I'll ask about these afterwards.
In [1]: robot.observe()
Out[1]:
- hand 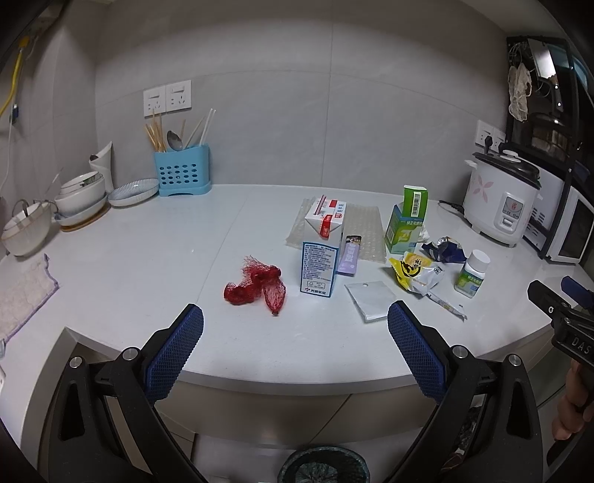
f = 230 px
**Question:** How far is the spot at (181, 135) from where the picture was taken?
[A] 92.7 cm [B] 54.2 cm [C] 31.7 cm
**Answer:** B

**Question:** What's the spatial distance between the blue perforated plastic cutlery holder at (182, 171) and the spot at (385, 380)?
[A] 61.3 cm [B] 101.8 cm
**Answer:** A

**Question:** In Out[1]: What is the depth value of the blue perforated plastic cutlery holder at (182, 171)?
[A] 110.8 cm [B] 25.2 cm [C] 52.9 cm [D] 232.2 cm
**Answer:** C

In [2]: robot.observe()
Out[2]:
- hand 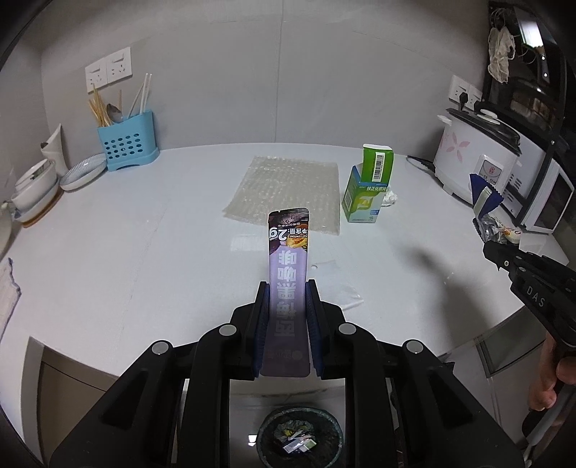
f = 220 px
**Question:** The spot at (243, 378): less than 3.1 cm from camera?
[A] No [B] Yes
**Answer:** A

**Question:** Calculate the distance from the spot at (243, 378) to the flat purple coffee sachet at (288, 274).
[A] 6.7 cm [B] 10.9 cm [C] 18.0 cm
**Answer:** A

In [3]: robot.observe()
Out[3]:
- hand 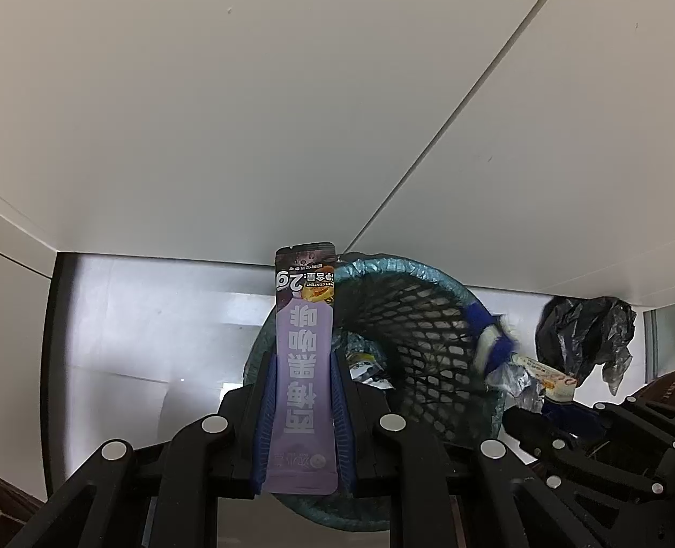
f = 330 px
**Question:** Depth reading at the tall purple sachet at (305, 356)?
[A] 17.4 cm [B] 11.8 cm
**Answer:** B

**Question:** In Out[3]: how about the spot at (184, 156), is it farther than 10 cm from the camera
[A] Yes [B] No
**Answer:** A

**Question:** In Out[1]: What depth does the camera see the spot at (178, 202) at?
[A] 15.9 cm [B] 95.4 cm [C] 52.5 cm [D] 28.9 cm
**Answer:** C

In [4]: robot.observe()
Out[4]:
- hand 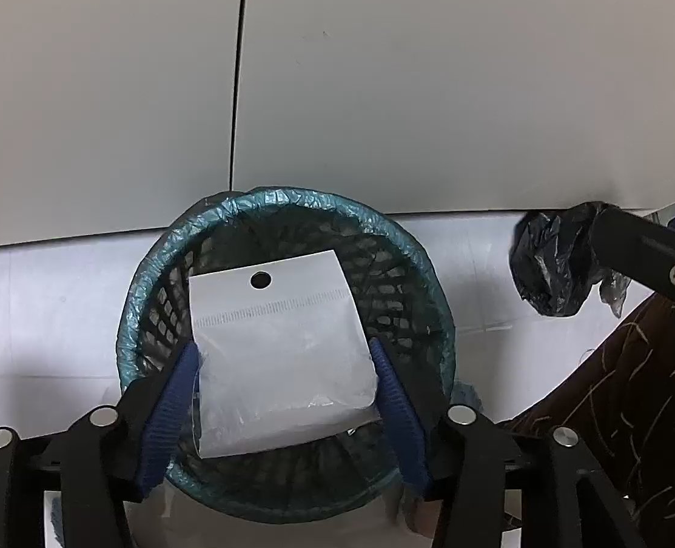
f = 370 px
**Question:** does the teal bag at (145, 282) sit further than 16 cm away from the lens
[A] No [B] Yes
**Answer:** B

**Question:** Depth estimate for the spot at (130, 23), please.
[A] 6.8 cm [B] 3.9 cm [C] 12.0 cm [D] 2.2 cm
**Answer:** C

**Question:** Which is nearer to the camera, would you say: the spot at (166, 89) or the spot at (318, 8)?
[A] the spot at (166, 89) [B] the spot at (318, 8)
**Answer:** B

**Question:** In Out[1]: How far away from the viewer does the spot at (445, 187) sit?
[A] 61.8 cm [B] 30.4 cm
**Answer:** A

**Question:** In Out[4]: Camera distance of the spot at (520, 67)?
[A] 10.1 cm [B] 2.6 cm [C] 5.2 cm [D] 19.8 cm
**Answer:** D

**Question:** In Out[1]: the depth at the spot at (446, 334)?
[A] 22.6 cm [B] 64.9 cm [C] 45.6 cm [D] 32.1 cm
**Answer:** A

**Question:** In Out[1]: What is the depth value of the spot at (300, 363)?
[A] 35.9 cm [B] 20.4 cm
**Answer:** B

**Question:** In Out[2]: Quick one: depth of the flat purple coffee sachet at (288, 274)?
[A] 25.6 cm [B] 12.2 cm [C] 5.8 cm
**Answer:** B

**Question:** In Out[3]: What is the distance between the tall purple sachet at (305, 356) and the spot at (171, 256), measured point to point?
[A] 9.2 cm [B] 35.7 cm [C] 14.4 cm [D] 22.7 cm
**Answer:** B

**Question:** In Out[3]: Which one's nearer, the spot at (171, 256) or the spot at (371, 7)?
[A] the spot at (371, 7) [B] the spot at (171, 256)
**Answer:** A

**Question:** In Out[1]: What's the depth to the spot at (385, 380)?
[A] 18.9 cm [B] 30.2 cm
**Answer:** A

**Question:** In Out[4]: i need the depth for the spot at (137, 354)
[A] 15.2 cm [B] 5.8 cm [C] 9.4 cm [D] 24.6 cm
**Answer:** D

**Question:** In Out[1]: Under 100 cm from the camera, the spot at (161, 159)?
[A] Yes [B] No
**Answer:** A

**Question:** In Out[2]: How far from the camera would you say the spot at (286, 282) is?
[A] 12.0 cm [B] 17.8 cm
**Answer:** A

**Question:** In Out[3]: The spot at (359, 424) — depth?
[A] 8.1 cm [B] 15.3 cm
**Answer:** A

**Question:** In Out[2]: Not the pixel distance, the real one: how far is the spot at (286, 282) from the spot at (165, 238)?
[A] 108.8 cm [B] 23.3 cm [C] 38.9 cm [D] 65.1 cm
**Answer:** B

